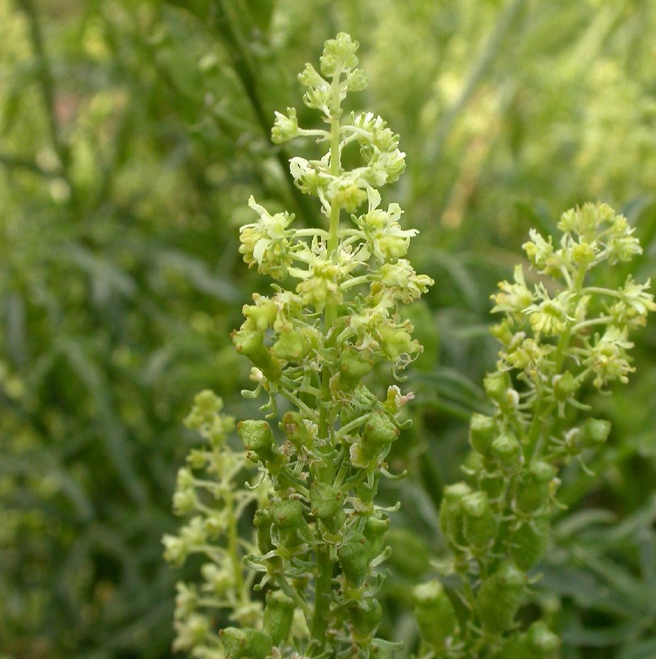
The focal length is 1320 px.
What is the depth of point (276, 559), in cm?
22.3
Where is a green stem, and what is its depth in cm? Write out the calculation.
Position in the image: (328, 414)
Edges: (320, 651), (335, 78)
Apparent size = √((335 - 320)² + (651 - 78)²) = 573 px
True size ≈ 9.4 cm
Distance from the camera = focal length · true size / apparent size = 1320 · 9.4 / 573 = 21.7 cm
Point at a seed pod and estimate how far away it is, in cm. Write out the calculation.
Position in the image: (500, 599)
Edges: (488, 631), (511, 563)
Apparent size = √((511 - 488)² + (631 - 563)²) = 72 px
True size ≈ 1.3 cm
Distance from the camera = focal length · true size / apparent size = 1320 · 1.3 / 72 = 23.8 cm
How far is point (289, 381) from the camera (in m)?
0.216
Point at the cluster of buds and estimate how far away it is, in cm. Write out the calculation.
Position in the image: (211, 533)
Edges: (211, 658), (213, 395)
Apparent size = √((213 - 211)² + (658 - 395)²) = 263 px
True size ≈ 5.1 cm
Distance from the camera = focal length · true size / apparent size = 1320 · 5.1 / 263 = 25.6 cm
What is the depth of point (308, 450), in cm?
21.4
